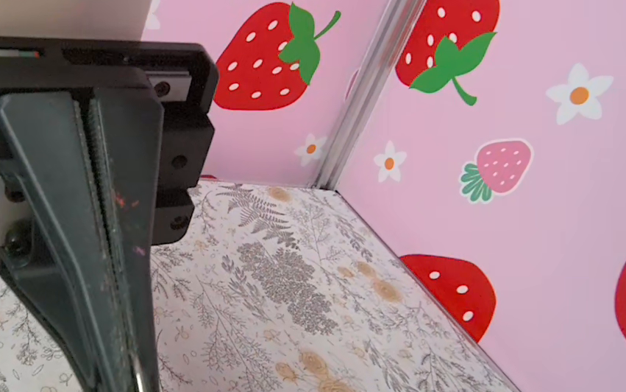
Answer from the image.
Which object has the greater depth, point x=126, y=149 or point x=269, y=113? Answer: point x=269, y=113
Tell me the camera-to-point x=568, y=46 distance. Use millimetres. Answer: 690 mm
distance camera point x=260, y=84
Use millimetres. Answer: 808 mm
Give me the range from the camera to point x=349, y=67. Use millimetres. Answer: 882 mm
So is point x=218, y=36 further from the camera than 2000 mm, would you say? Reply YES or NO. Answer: NO
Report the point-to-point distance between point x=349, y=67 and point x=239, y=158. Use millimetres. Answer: 228 mm
